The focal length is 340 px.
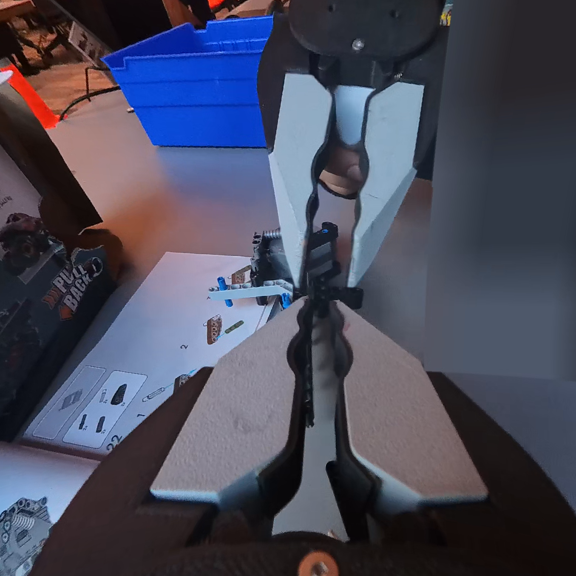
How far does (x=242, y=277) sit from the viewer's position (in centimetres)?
30.5

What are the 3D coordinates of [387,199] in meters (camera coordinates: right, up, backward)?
(0.047, 0.039, -0.162)

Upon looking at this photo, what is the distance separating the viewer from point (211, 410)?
80mm

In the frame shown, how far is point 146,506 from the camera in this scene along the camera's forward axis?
0.060 meters

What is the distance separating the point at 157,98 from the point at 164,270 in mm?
271

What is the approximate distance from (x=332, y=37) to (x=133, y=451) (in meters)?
0.194

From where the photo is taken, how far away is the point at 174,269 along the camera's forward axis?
33.0 cm

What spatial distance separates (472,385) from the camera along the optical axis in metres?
0.195

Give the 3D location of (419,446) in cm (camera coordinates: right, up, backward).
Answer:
(2.8, -3.4, -6.6)

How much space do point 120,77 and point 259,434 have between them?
53.1 cm

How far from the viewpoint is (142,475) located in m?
0.066

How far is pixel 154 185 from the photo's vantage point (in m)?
0.460

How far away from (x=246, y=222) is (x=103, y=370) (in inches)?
7.51

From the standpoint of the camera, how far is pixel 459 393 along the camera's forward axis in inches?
3.15

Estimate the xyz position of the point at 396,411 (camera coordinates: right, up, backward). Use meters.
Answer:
(0.026, -0.030, -0.076)

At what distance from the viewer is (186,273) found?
0.322m
